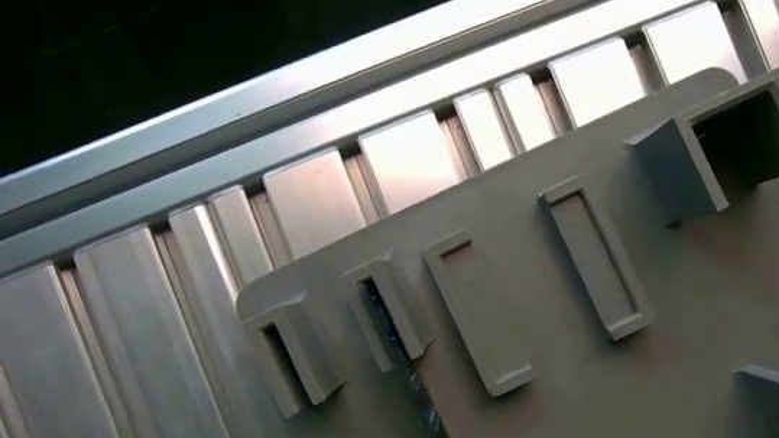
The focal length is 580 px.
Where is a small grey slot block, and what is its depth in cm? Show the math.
Position in the image: (593, 240)
Edges: (563, 183), (634, 331)
Apparent span = sqrt((634 - 563)**2 + (331 - 183)**2) = 164 px
Real span ~ 5.8 cm
Depth = focal length * real span / apparent span = 580 * 5.8 / 164 = 20.5 cm
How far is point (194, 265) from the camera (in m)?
0.217
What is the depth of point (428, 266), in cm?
20.1
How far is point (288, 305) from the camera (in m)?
0.198
